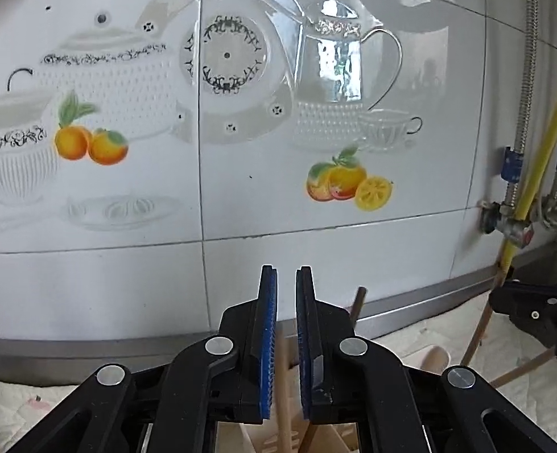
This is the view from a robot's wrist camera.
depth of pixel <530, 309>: 0.165 m
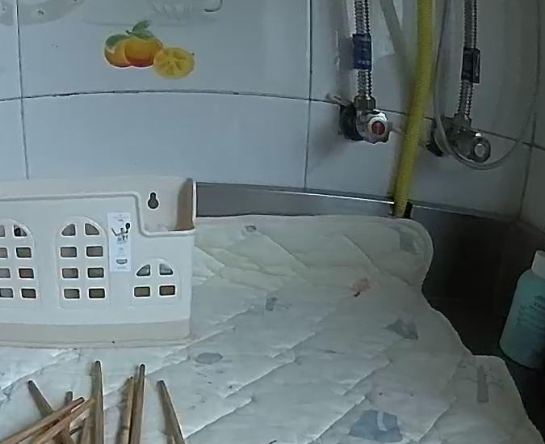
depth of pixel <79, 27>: 0.510 m
